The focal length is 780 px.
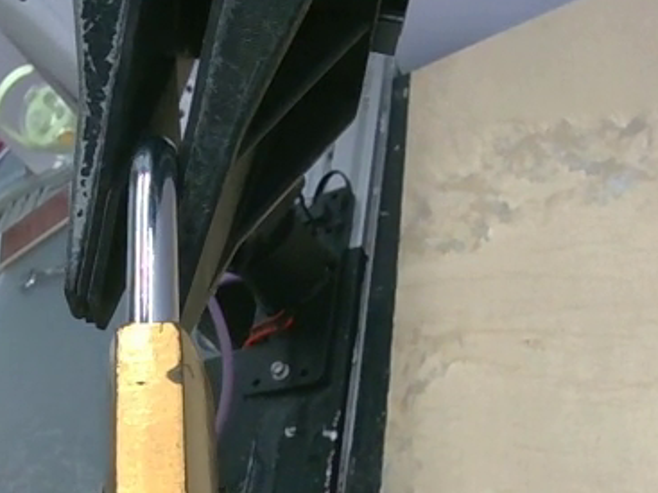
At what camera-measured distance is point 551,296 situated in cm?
50.8

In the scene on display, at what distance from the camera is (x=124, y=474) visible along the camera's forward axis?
9.3cm

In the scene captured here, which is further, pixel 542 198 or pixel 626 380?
pixel 542 198

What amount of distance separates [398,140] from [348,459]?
31.1 cm

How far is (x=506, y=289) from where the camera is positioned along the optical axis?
0.530 meters

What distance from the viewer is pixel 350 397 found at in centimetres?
53.1

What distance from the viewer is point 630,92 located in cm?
60.0

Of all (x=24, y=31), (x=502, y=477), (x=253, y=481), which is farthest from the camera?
(x=253, y=481)

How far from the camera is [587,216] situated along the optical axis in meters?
0.540

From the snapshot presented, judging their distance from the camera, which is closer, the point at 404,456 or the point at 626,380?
the point at 626,380

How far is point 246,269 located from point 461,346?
0.164 m

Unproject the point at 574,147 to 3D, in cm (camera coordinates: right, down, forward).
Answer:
(16.5, -6.6, 58.9)

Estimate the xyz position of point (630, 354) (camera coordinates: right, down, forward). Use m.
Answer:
(0.160, 0.060, 0.455)

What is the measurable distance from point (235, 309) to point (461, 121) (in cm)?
24.0

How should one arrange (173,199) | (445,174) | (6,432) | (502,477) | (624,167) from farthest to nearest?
(6,432) > (445,174) > (624,167) > (502,477) > (173,199)

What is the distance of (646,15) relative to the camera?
0.649 m

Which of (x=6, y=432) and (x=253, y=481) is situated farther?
(x=6, y=432)

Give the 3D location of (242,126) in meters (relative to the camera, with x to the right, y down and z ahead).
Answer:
(-0.016, -0.021, 0.140)

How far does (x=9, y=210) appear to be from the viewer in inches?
42.20

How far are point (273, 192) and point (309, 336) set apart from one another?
0.411 meters

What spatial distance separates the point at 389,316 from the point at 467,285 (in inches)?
2.20

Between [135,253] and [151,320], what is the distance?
0.56 inches

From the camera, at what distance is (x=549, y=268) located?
525 mm
